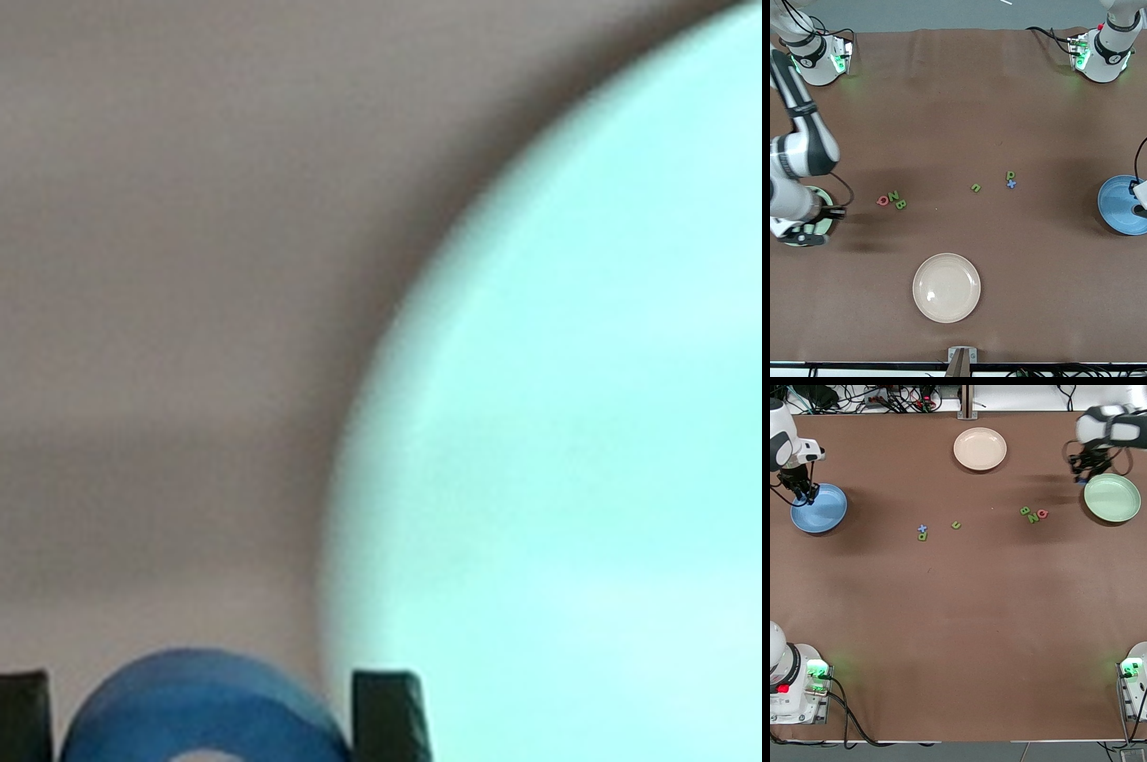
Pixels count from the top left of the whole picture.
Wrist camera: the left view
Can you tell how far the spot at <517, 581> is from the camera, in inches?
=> Its depth is about 9.7 in.
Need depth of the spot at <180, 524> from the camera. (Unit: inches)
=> Roughly 9.9 in from the viewpoint.
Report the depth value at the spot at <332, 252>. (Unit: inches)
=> It's 9.3 in away.
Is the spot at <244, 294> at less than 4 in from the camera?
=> No
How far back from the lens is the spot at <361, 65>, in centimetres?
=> Around 22.5 cm.
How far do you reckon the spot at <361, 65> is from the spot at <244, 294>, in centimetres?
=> About 4.2 cm, straight-line.
